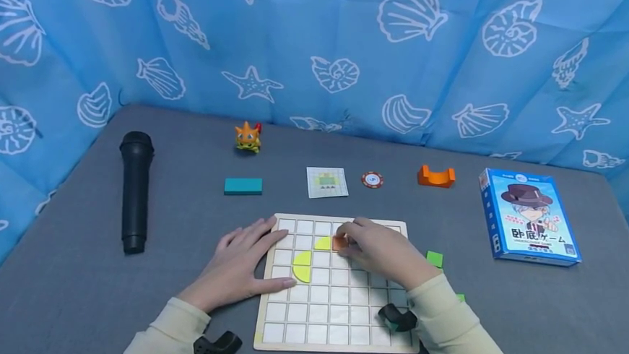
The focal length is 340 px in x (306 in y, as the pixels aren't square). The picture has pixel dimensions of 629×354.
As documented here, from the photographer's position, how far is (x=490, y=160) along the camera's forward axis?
679 mm

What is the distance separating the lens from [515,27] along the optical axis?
472 mm

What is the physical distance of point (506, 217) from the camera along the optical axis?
55.3 cm

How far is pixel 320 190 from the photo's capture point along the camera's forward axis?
24.02 inches

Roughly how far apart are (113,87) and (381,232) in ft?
1.918

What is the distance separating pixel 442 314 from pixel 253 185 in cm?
37.0

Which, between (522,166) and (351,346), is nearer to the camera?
(351,346)

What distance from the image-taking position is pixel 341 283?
1.651 ft

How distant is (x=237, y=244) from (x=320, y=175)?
206 millimetres

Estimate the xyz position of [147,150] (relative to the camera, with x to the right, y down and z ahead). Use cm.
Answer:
(-28.5, -5.0, 62.0)

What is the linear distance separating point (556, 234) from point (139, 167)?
0.706m

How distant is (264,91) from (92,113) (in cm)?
30.1

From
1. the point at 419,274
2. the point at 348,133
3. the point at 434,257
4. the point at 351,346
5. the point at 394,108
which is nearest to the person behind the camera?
the point at 419,274

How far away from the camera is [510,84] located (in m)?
0.549

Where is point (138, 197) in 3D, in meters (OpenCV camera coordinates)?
(-0.276, 0.036, 0.565)

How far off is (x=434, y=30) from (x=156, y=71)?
497mm

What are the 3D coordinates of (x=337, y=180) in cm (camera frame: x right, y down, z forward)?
(4.2, 0.8, 62.2)

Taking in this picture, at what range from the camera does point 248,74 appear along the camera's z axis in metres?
0.614

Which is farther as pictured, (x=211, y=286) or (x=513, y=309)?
(x=513, y=309)

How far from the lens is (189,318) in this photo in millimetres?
410

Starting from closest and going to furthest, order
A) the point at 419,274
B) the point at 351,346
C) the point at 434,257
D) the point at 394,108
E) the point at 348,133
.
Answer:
the point at 419,274, the point at 351,346, the point at 434,257, the point at 394,108, the point at 348,133

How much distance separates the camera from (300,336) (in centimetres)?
45.8

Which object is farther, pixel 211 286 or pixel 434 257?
pixel 434 257
